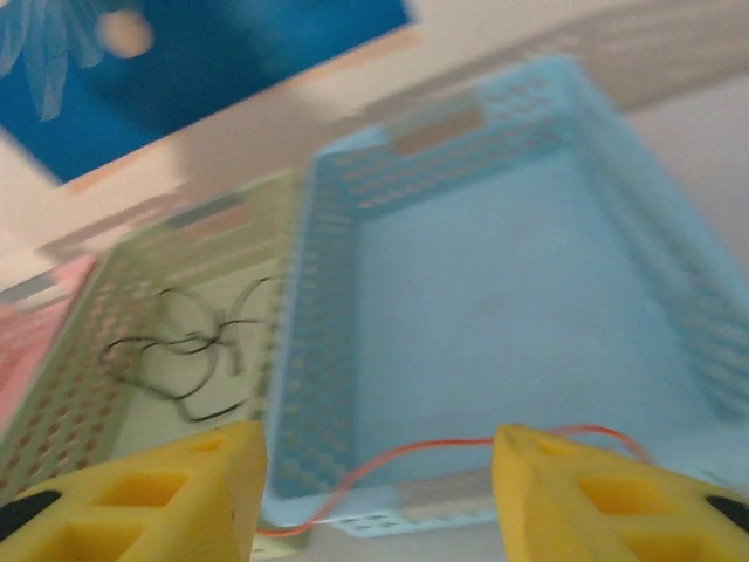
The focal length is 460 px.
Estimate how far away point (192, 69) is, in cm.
40.3
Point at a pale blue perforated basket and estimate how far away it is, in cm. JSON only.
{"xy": [527, 316], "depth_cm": 29.3}
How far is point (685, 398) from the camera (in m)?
0.225
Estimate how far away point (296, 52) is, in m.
0.389
